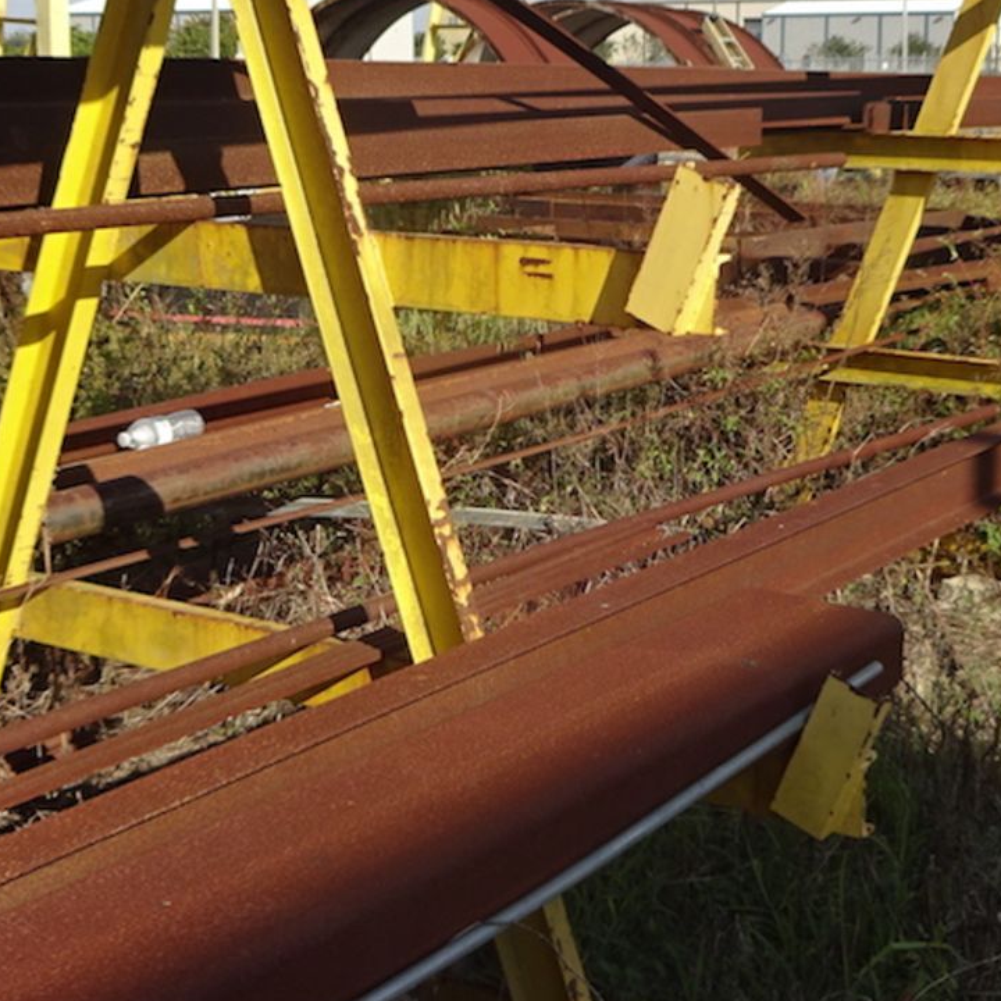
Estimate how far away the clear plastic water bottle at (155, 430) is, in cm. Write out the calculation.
Edges: (115, 443), (205, 421)
Actual size ≈ 20.0 cm
Size in the image = √((205 - 115)² + (443 - 421)²) = 93 px
Focal length ≈ 1810 px
Depth = focal length × actual size / size in the image = 1810 × 20.0 / 93 = 389.2 cm
